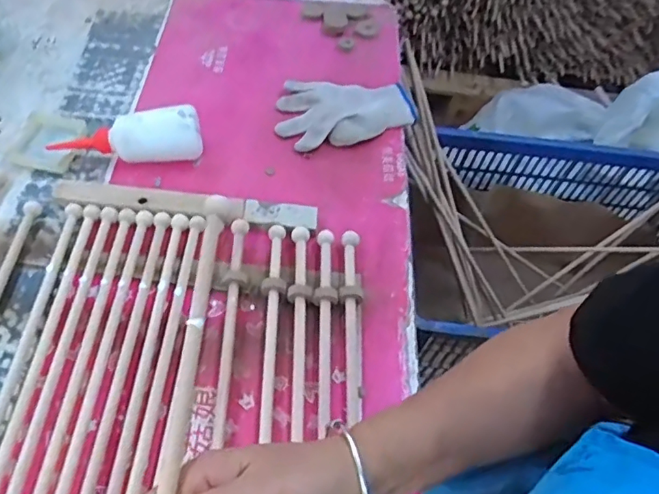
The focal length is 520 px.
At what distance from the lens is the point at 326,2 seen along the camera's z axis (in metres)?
0.793

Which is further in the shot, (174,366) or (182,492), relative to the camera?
(174,366)

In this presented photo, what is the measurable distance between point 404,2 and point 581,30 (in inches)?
19.19

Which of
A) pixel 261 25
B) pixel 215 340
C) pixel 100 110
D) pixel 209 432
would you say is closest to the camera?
pixel 209 432

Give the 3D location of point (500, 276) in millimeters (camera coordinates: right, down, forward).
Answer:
(391, 68, 1228)

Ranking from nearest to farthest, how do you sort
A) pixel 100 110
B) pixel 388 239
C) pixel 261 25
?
pixel 388 239 < pixel 100 110 < pixel 261 25

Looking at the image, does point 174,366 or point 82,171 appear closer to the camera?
point 174,366

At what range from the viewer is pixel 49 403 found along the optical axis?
1.445 ft

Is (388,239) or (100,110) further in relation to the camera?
(100,110)

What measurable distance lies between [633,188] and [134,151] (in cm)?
101.4

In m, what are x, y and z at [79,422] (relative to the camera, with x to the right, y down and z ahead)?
(-0.217, 0.153, 0.436)

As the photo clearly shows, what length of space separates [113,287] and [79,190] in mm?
126

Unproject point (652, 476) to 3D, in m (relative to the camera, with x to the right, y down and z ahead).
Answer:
(0.134, 0.096, 0.228)

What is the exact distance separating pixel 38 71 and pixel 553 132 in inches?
48.88

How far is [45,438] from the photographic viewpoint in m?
0.425

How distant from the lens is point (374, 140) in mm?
658

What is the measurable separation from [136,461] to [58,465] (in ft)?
0.210

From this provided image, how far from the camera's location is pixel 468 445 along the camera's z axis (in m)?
0.338

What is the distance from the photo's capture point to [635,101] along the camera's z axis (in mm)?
1179

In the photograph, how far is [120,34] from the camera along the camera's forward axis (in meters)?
0.741

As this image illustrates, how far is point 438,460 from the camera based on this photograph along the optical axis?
12.96 inches

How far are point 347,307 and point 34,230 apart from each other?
0.346 meters

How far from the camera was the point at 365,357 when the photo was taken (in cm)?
50.2
